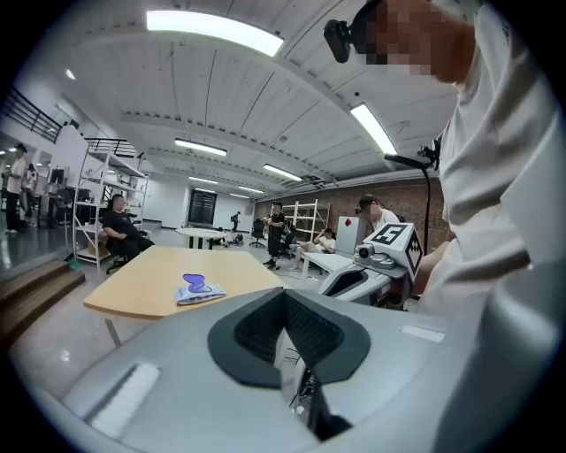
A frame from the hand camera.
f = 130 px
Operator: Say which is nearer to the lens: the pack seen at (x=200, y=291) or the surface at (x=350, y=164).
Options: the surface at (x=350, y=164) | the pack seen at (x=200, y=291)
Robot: the pack seen at (x=200, y=291)
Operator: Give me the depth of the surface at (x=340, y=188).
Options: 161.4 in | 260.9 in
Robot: 161.4 in
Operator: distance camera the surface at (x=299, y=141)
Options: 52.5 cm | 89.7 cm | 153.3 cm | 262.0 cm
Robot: 262.0 cm
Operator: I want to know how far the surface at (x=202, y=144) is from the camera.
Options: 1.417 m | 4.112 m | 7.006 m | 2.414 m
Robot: 2.414 m
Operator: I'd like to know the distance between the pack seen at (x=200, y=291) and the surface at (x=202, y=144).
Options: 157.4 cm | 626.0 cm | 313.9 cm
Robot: 313.9 cm
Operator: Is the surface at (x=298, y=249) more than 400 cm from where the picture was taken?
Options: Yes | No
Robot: No
